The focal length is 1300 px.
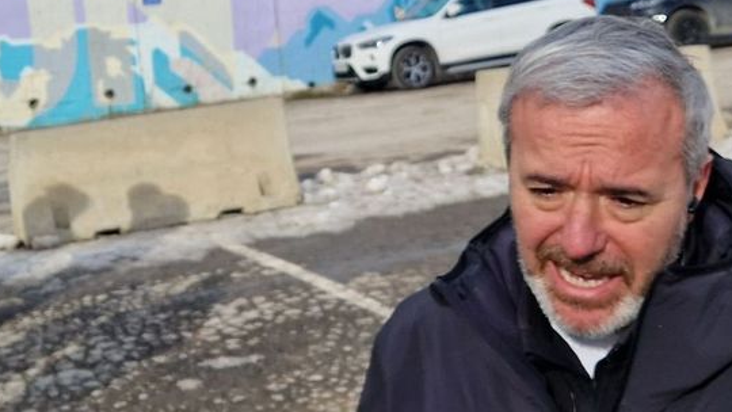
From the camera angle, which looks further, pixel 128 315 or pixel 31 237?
pixel 31 237

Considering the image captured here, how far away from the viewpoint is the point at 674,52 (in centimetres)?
199

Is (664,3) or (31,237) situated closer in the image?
(31,237)

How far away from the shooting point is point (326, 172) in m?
12.2

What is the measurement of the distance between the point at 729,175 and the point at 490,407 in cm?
52

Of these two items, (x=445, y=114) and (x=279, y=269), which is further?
(x=445, y=114)

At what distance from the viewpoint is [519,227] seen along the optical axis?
205 centimetres

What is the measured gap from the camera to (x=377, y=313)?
24.8 ft

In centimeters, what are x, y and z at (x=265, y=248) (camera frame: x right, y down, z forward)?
(-74, 31, 952)

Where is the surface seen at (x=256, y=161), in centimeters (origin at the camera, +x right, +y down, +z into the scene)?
(-93, -37, 1100)

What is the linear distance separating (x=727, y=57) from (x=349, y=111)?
646cm

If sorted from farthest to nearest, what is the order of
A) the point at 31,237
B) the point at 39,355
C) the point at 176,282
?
the point at 31,237
the point at 176,282
the point at 39,355

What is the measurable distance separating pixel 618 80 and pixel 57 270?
778 centimetres

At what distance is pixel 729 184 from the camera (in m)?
2.04

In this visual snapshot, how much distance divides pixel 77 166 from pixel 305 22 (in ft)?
43.4

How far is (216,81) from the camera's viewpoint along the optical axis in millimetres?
22626

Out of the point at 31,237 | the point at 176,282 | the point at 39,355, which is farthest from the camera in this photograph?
the point at 31,237

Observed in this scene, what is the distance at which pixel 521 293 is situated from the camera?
2.05 meters

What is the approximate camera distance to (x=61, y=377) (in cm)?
676

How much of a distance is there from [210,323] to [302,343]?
0.77m

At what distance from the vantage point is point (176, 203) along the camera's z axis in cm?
1061

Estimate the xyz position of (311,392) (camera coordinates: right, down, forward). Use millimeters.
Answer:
(-267, 908, 6287)

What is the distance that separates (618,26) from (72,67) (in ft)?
66.7
